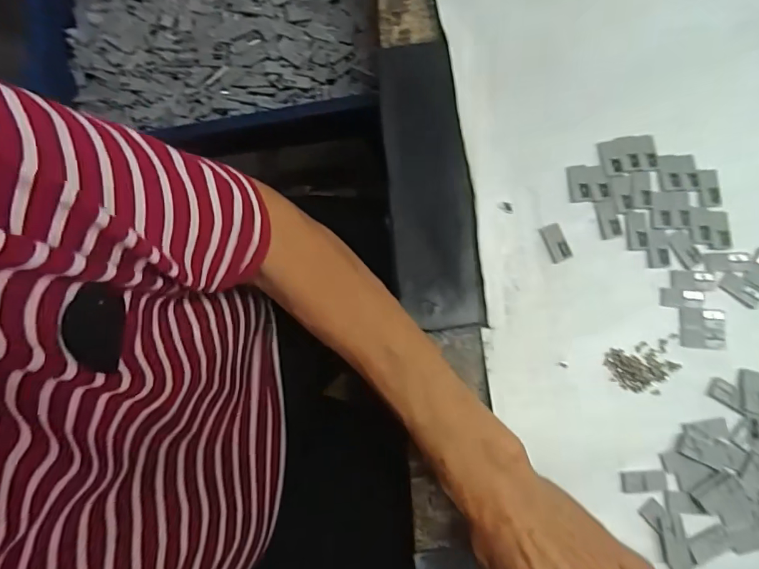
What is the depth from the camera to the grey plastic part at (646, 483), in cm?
28.9
